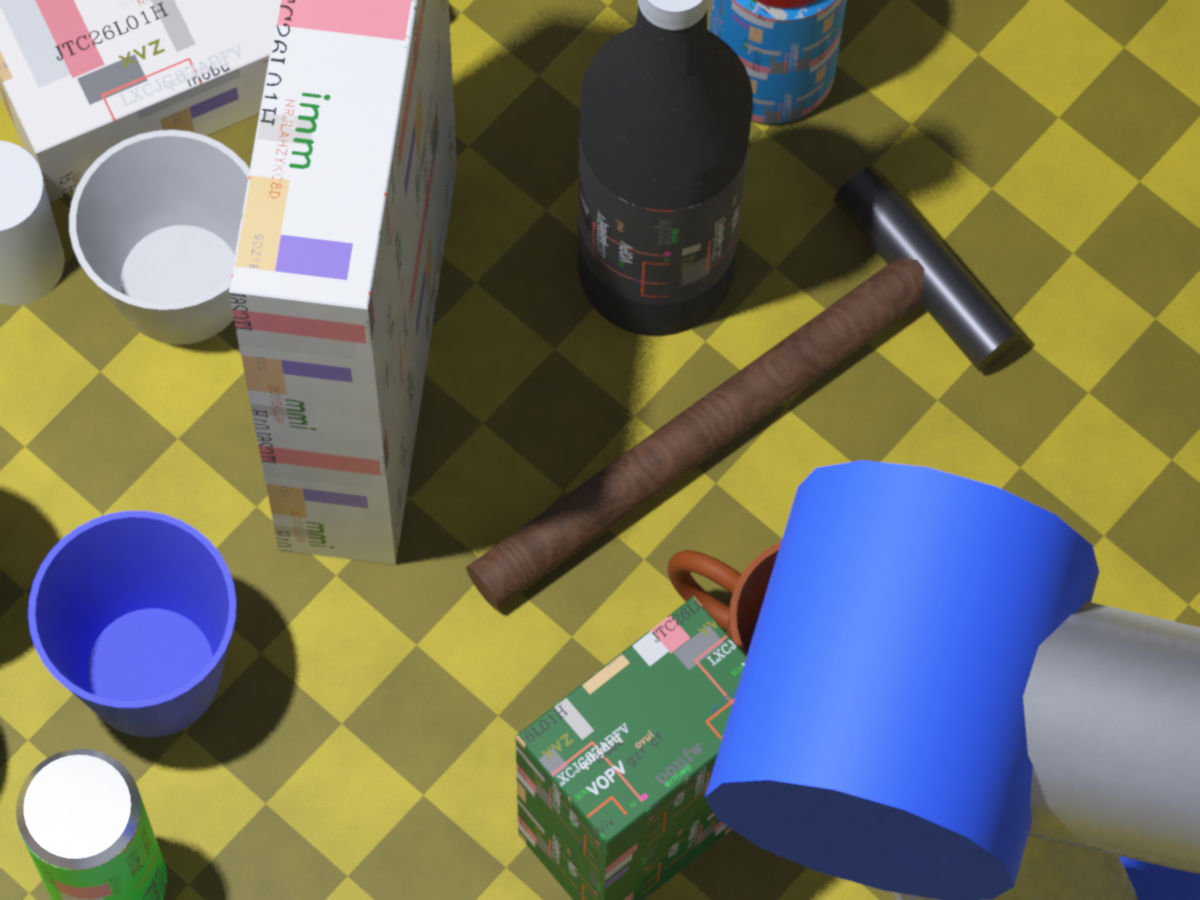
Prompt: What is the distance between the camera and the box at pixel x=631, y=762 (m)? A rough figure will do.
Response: ~1.7 m

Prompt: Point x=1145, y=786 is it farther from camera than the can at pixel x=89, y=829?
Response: no

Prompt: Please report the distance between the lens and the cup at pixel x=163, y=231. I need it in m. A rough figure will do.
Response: ~1.9 m

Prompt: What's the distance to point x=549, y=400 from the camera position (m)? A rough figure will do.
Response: ~1.9 m

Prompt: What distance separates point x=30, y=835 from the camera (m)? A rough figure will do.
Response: ~1.7 m

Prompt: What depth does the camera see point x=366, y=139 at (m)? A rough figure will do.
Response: ~1.6 m

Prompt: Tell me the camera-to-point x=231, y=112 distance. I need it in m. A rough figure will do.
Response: ~2.0 m

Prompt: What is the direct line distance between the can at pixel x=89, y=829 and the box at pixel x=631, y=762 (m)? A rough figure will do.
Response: ~0.2 m

